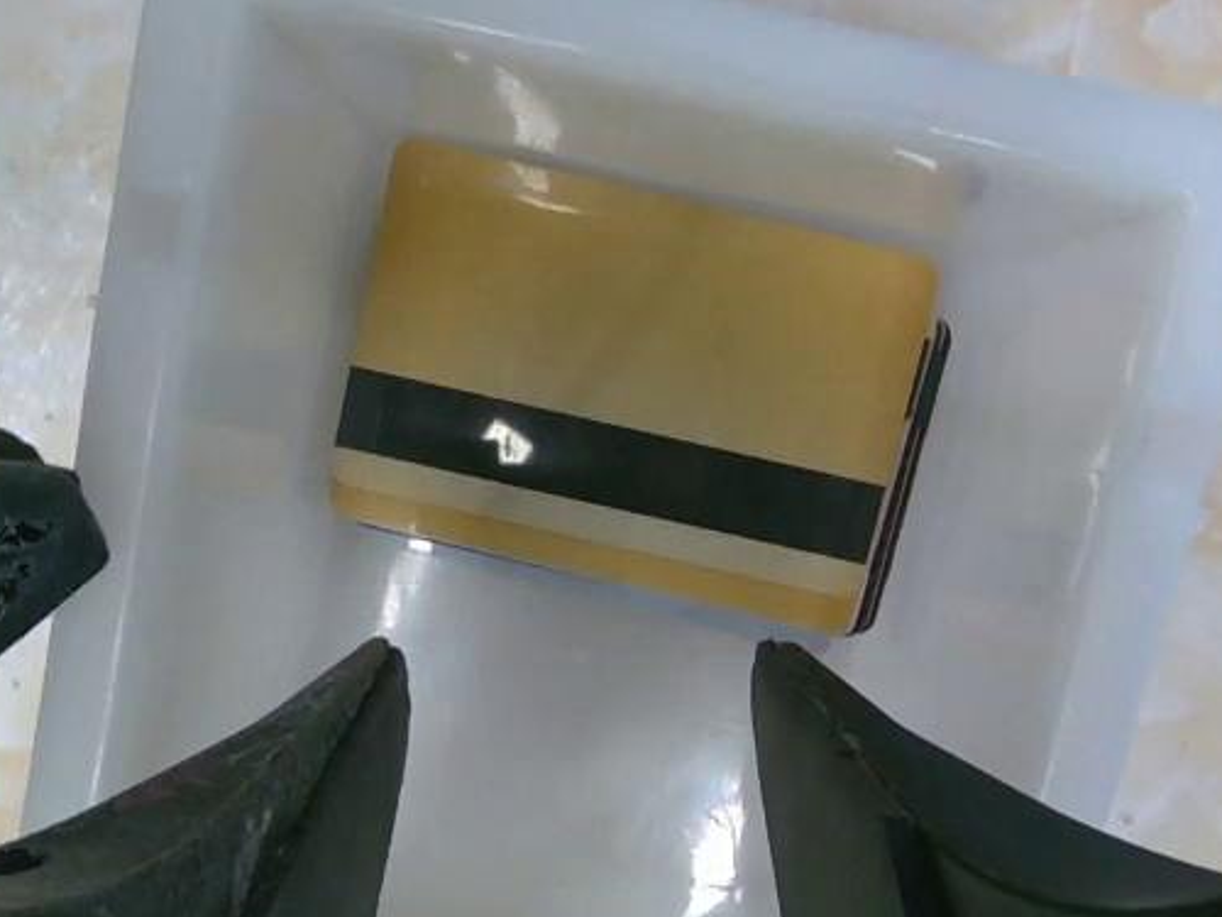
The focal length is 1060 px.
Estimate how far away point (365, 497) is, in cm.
15.7
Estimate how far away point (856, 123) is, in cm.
11.2
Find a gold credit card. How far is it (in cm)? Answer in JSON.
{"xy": [636, 414], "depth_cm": 15.5}
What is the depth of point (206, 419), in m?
0.128
